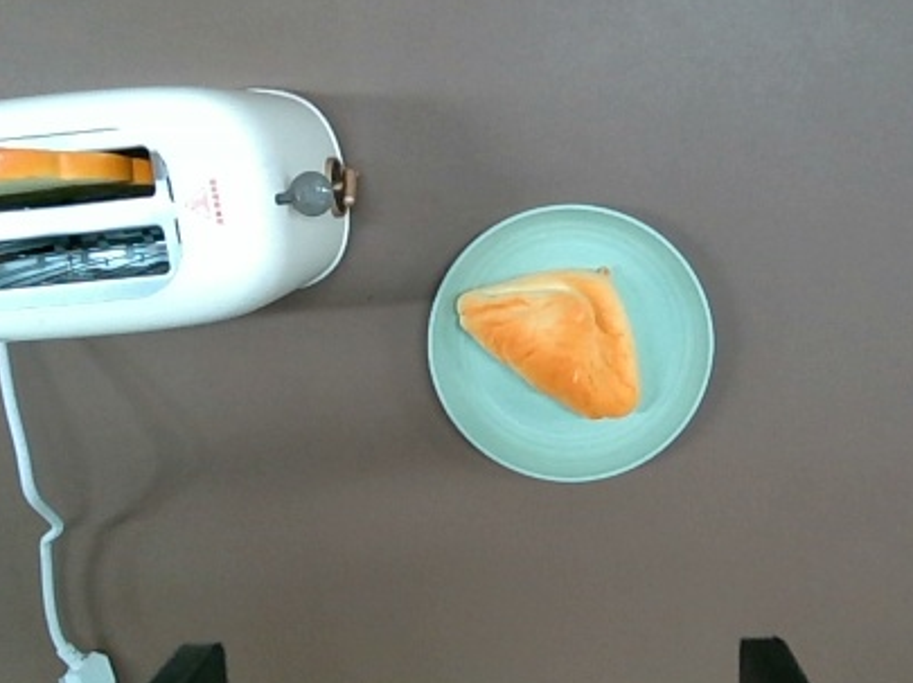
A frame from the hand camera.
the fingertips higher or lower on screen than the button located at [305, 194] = lower
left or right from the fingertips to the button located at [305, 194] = left
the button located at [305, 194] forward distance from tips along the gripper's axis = 32.9 cm
